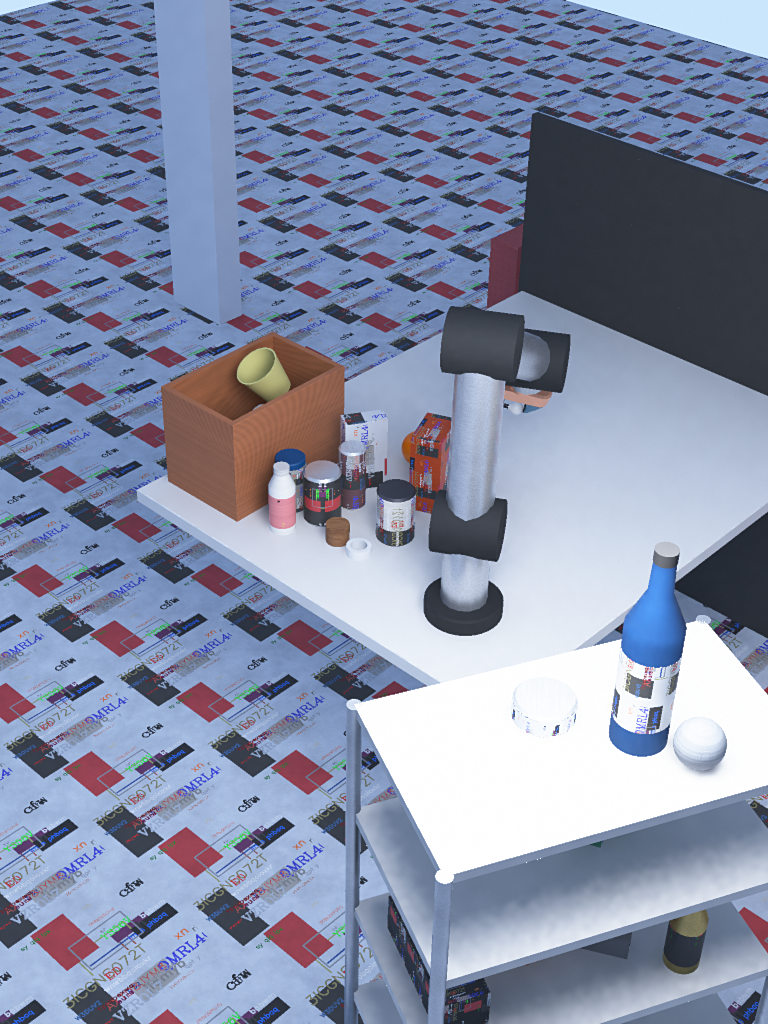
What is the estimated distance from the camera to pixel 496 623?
2.72 meters

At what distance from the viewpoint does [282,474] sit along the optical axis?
2.87 meters

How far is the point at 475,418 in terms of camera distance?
249.5cm

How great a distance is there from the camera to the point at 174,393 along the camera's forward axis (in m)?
2.93

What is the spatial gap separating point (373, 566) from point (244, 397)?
1.650 feet

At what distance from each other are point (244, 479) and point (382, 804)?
0.95 metres

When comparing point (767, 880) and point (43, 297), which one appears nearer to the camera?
point (767, 880)

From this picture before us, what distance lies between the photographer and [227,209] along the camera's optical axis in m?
4.69

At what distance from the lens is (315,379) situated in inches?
117.26

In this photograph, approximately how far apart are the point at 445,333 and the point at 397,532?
1.848ft

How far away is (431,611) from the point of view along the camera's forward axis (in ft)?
8.88

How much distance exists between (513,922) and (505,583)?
0.94 m

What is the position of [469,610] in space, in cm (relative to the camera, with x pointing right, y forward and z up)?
(15.0, 270.3, -17.3)

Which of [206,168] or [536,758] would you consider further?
[206,168]

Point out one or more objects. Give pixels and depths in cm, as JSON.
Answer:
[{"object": "bottle", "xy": [282, 500], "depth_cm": 288.7}]

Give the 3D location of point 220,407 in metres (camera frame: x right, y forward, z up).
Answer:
(-0.328, 3.085, 0.209)

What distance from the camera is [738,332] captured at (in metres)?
3.37

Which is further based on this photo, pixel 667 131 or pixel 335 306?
pixel 667 131
